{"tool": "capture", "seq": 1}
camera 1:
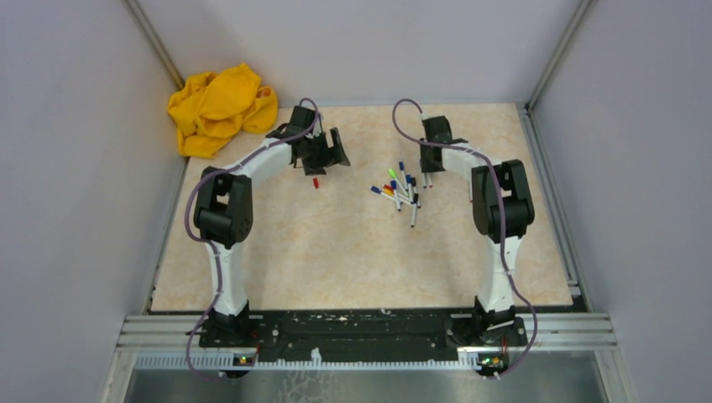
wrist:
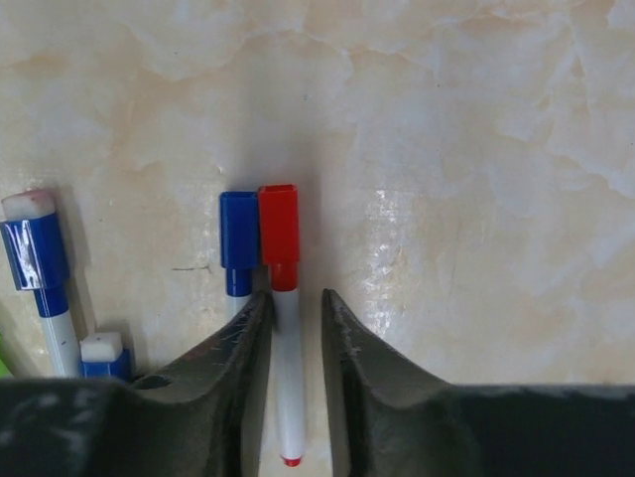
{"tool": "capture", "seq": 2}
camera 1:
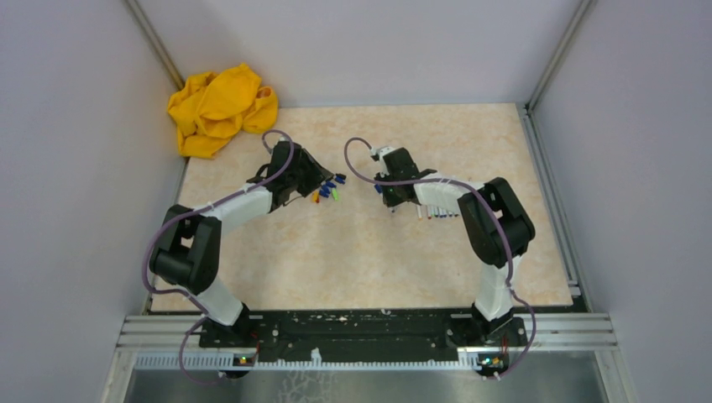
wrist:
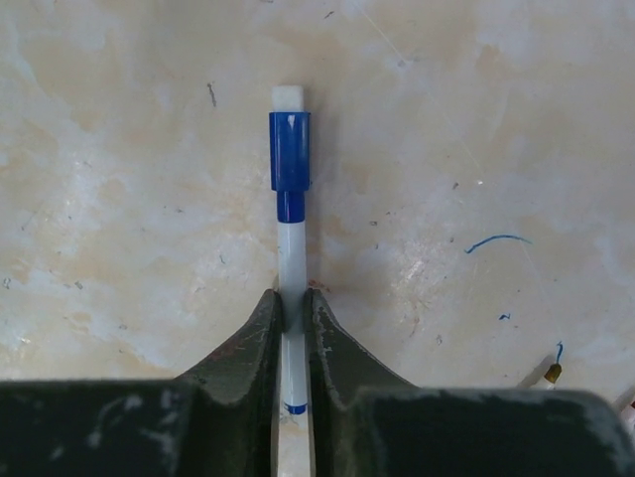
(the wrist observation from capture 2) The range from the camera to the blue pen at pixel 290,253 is 0.141 m.
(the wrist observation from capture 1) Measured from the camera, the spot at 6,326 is 0.148 m away.
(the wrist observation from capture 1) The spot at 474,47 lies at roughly 0.136 m from the camera.
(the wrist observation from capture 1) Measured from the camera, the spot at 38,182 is 0.137 m away.
